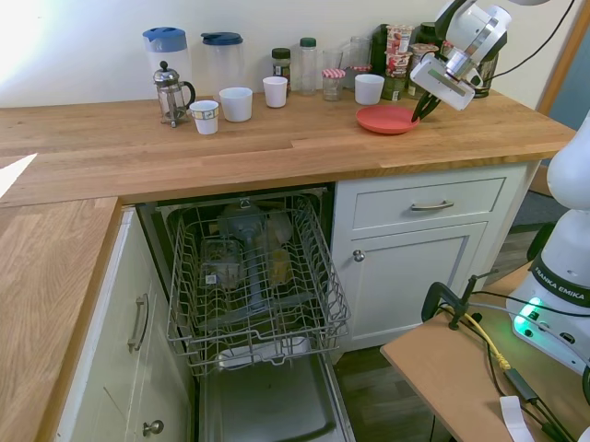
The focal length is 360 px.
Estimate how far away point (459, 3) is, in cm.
82.3
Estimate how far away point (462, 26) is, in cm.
87.2
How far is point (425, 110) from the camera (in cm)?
109.9
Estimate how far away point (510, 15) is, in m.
0.911
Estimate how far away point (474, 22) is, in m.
0.863
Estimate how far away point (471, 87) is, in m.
1.035
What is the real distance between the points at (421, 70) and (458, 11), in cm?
18.7
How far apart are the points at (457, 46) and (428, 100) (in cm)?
18.2
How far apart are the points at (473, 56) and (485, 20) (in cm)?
8.1
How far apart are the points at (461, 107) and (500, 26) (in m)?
0.251
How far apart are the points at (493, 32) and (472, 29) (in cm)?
4.8
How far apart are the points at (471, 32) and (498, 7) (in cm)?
12.3
